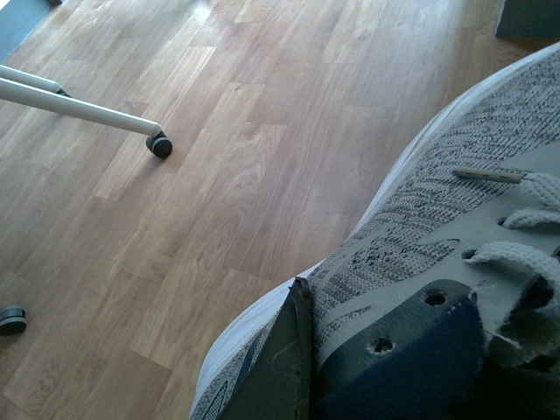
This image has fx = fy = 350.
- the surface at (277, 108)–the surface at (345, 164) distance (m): 0.240
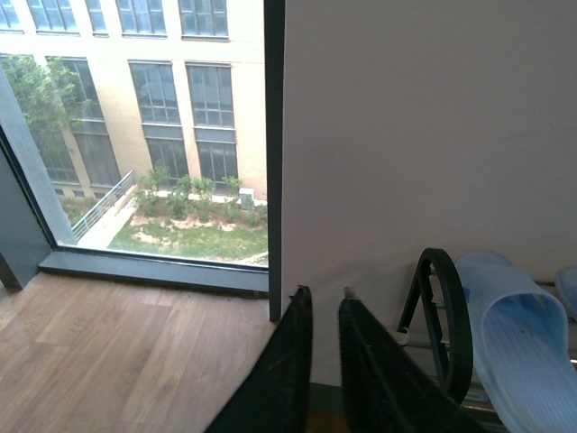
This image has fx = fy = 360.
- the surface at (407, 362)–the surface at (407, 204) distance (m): 0.406
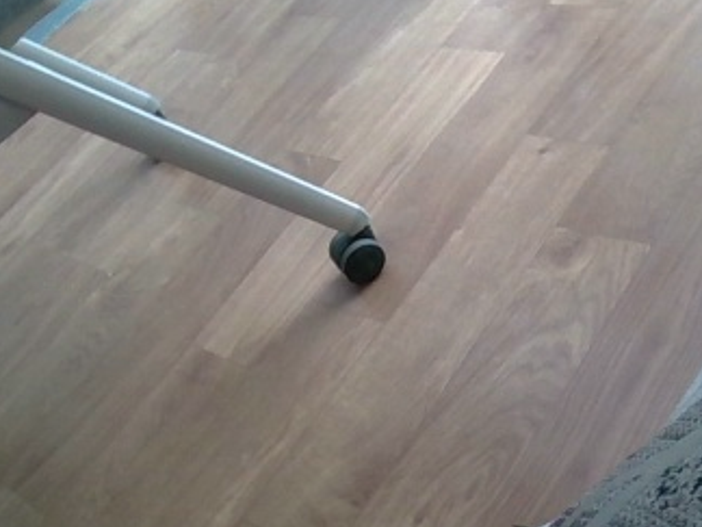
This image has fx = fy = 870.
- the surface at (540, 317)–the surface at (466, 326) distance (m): 0.074
